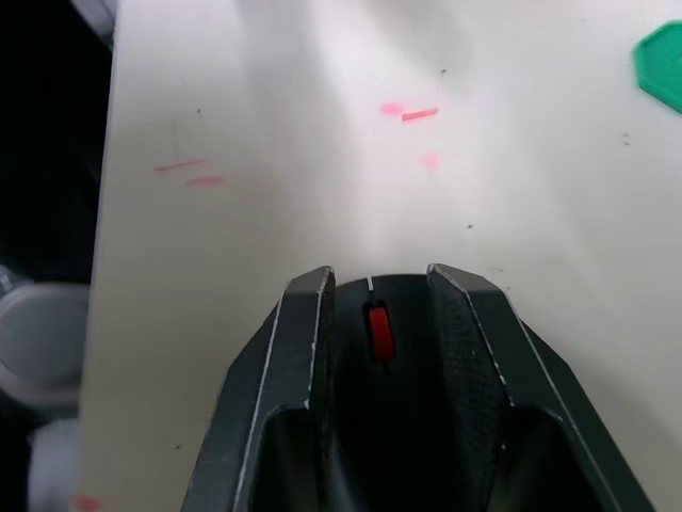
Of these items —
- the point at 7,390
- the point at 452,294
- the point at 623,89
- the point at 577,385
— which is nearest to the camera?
the point at 577,385

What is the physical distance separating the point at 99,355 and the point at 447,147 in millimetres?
144

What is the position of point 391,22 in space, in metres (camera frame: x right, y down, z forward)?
(0.024, -0.106, 0.191)

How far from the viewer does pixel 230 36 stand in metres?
0.20

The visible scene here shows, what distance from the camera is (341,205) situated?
15.2 cm

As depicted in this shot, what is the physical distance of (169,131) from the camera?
183 millimetres

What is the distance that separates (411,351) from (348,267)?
4.9cm

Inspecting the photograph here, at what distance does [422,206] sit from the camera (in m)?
0.15

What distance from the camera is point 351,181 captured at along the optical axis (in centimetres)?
15.6

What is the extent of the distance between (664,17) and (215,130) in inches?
7.48

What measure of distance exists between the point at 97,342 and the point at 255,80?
0.13 meters

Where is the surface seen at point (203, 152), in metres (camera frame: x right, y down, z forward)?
(-0.058, -0.042, 0.174)

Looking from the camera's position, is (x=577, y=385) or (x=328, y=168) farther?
(x=328, y=168)

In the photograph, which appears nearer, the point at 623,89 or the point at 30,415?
the point at 623,89

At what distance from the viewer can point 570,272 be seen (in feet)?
0.42

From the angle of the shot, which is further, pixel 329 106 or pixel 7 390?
pixel 7 390

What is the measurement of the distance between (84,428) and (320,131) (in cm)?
13.3

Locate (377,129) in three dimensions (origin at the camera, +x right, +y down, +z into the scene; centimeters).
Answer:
(1.5, -4.8, 16.5)

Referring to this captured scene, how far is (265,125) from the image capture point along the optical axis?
175 millimetres

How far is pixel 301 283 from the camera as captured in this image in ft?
0.29

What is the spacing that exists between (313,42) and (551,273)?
0.15 metres

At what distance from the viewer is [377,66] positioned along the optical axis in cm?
18.0

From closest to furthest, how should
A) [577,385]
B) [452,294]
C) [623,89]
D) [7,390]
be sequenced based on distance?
[577,385] < [452,294] < [623,89] < [7,390]
